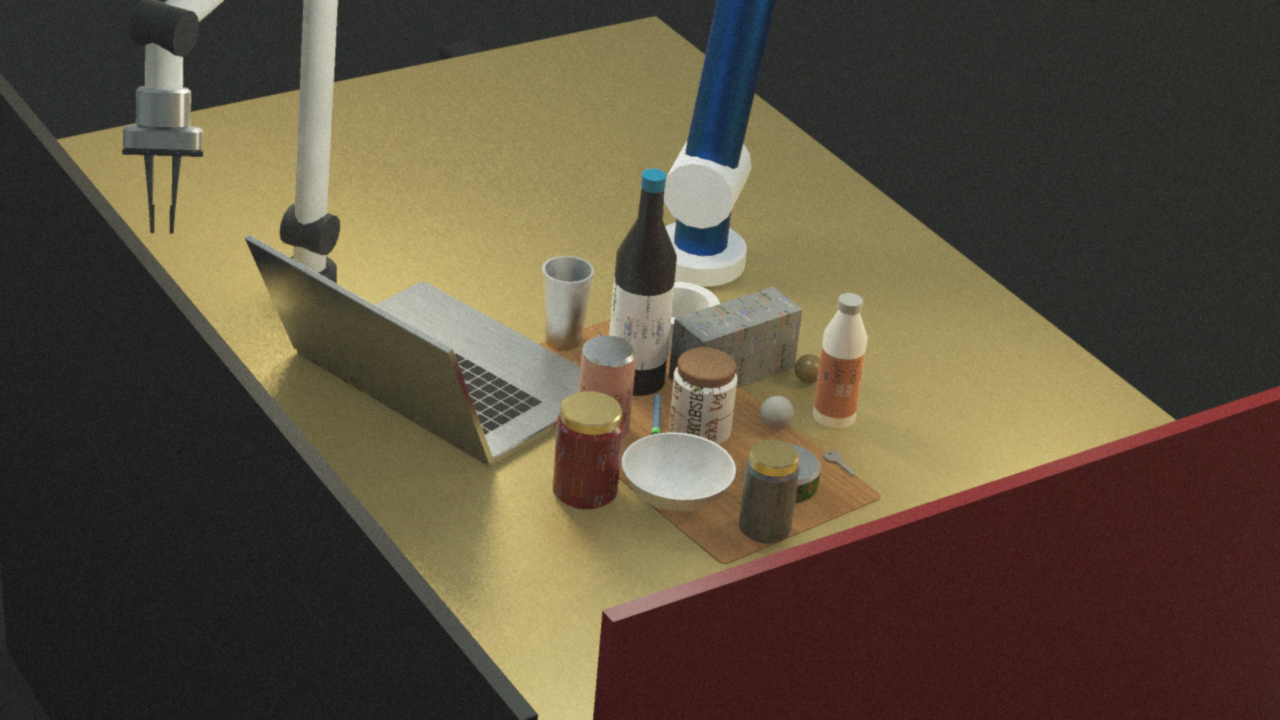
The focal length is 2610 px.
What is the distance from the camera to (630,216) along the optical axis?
3.687 metres

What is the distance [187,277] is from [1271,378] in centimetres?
251.3

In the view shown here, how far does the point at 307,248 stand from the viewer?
3.403 meters

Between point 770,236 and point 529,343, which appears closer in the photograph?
point 529,343

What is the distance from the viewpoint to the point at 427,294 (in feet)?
11.318

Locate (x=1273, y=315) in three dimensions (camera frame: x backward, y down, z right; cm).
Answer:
(-536.0, -9.1, 130.2)

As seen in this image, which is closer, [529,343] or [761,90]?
[529,343]

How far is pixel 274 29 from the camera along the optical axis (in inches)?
239.69

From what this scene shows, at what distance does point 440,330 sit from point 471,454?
266 mm

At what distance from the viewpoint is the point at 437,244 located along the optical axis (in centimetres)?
358.4

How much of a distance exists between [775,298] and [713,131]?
0.815 ft

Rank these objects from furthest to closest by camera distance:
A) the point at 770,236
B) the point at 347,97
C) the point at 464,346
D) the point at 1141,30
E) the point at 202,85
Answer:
1. the point at 1141,30
2. the point at 202,85
3. the point at 347,97
4. the point at 770,236
5. the point at 464,346

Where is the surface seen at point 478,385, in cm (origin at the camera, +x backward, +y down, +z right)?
(-327.9, 3.2, -20.3)

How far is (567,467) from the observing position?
10.080ft

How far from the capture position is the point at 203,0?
3.030 m

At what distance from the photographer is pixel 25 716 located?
406.6 centimetres

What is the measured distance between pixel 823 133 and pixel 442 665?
3364 millimetres
